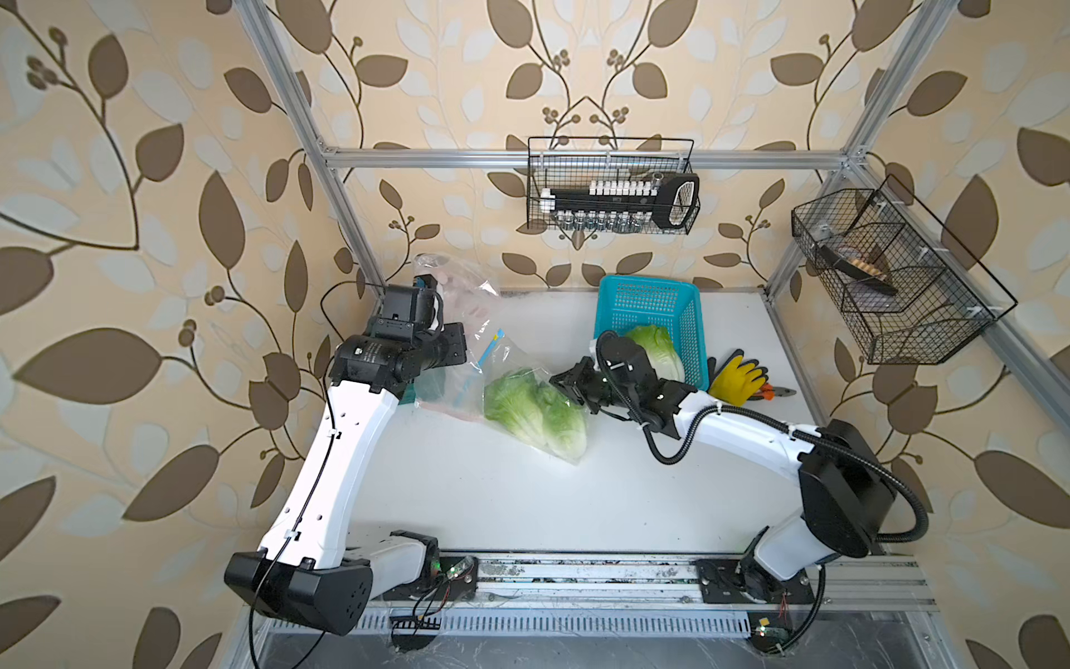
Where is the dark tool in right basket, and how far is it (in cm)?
(868, 274), 75.6 cm
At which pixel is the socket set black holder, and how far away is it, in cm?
(672, 200), 85.3 cm
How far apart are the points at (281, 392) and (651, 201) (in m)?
0.852
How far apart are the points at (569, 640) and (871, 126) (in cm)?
116.0
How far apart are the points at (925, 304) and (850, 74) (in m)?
0.474
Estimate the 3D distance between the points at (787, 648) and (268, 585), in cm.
78.6
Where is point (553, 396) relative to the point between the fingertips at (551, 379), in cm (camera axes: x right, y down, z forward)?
0.3, 3.6, 0.7
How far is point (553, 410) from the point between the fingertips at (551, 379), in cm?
6.2
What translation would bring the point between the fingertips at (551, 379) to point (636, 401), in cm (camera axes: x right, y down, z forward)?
13.3, 1.5, -17.4
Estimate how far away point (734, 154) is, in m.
0.926
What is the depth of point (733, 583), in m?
0.741
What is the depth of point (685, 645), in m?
0.694
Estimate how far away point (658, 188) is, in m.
0.832
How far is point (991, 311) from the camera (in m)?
0.612
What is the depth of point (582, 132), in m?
0.907
